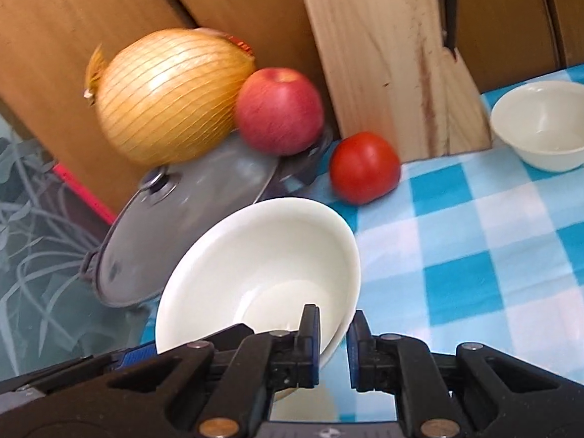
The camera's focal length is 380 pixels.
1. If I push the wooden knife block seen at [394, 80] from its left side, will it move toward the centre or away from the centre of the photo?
away from the centre
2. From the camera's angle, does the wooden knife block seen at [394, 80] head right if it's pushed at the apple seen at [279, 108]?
no
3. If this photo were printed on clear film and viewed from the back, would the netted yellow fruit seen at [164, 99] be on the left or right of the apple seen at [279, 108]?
right
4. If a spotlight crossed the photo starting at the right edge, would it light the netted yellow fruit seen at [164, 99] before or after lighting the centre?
after
